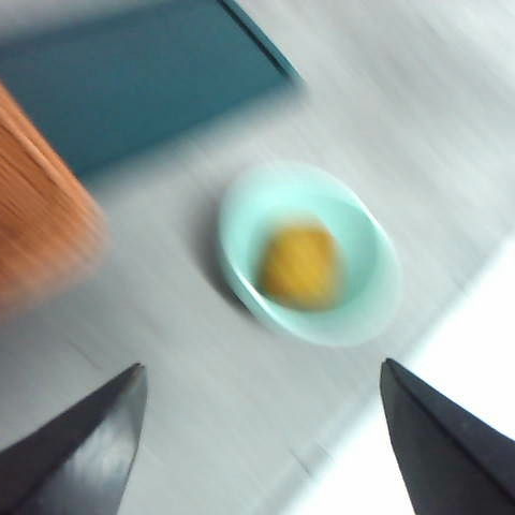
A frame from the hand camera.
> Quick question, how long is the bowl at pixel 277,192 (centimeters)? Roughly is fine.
16 cm
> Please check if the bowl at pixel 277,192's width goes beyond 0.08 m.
yep
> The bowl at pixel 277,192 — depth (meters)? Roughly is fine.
0.38 m
